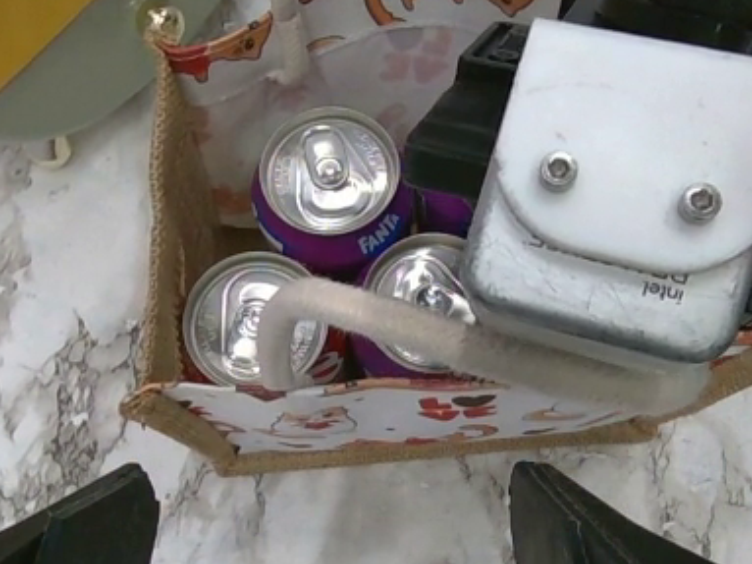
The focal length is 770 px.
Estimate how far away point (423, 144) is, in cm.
17.2
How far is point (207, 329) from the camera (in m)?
0.280
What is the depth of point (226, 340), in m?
0.279
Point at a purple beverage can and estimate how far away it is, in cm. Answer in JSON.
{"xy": [332, 203], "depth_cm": 29.3}
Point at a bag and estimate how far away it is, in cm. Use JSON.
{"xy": [372, 40], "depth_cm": 31.4}
